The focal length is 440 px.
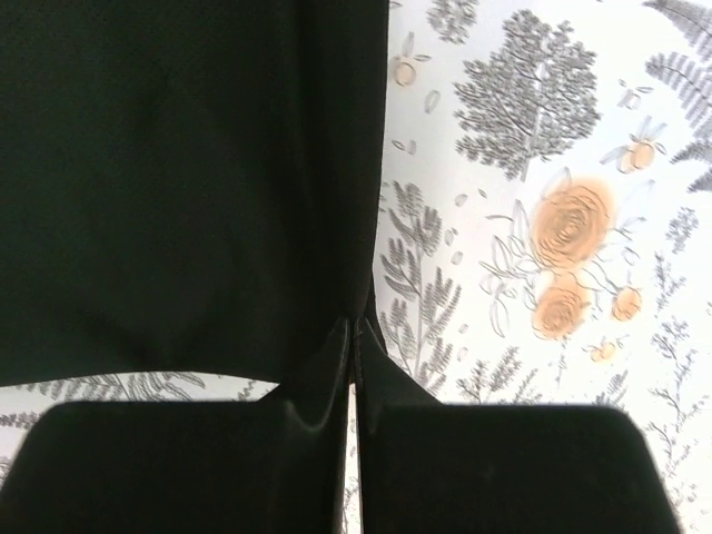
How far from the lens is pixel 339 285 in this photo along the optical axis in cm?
16.5

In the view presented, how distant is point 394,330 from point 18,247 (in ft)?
0.460

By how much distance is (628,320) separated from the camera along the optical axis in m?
0.219

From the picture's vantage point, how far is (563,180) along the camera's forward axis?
0.184 metres

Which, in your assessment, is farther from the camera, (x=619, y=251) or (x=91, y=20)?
(x=619, y=251)

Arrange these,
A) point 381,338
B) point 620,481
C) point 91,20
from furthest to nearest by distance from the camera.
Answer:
1. point 381,338
2. point 91,20
3. point 620,481

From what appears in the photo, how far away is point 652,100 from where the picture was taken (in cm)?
18.1

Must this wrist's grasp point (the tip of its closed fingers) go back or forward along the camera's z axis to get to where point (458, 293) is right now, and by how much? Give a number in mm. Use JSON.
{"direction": "forward", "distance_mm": 42}

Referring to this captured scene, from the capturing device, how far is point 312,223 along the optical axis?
0.160 meters

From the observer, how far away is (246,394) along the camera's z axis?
185 millimetres

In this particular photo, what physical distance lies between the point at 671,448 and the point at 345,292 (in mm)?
241

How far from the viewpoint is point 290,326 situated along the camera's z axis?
17.3 cm

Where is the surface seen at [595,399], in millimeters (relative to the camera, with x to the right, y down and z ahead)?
(129, 69, 233)

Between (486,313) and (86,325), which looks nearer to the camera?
(86,325)

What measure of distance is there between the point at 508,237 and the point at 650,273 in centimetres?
8.3

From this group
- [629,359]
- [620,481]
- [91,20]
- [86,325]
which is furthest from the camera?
[629,359]

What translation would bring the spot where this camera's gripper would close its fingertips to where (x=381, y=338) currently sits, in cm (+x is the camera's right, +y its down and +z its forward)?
(1.2, 1.0, 4.1)

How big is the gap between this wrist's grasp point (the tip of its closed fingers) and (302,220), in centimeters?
4.3

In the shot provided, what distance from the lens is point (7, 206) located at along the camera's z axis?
137 millimetres

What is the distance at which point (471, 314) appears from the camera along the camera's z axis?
7.72 inches

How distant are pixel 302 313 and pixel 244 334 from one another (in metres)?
0.024

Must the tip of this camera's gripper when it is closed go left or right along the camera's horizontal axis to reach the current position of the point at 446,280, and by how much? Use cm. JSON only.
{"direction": "right", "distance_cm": 4.0}

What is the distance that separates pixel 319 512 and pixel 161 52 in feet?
0.448

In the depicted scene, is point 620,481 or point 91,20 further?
point 91,20

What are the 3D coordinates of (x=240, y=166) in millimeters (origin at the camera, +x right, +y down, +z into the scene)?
(-40, -36, 150)

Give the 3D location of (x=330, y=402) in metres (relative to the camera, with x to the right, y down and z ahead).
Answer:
(-0.005, 0.024, 0.080)

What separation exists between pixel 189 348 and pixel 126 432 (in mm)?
144
